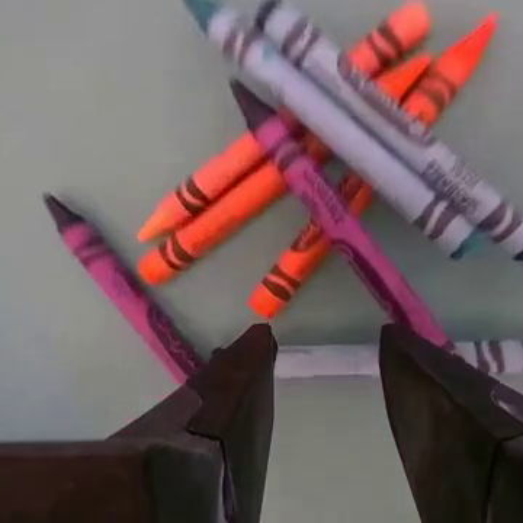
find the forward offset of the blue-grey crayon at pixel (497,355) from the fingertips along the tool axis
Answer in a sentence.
Moving straight along its axis, the tool tip reaches the level of the blue-grey crayon at pixel (497,355) after 0.6 cm.
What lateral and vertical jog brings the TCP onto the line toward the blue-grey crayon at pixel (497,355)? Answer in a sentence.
Aiming the tool tip at the blue-grey crayon at pixel (497,355) without moving forward requires 4.3 cm right and 0.6 cm down.
